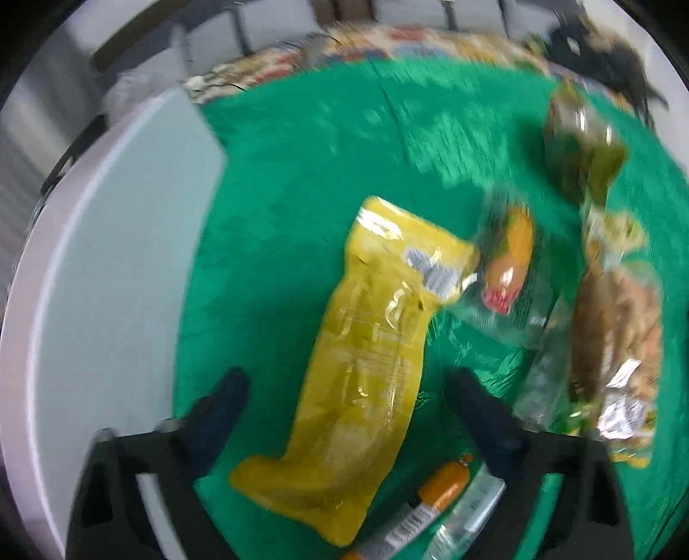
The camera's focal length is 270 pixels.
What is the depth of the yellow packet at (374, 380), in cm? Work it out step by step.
True size ≈ 5.0 cm
Endpoints: (312, 350), (415, 400)
Apparent size = √((415 - 312)² + (400 - 350)²) = 114 px
Depth = focal length × true size / apparent size = 270 × 5.0 / 114 = 11.8 cm
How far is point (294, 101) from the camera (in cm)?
23.9
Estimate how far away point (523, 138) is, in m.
0.17
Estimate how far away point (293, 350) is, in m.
0.14
